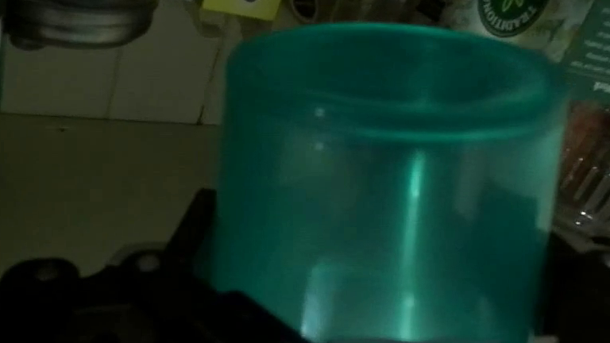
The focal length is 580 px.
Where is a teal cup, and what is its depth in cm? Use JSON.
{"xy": [393, 121], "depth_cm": 11.0}
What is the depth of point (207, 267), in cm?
14.4
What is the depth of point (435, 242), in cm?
11.6
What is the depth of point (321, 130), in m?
0.113
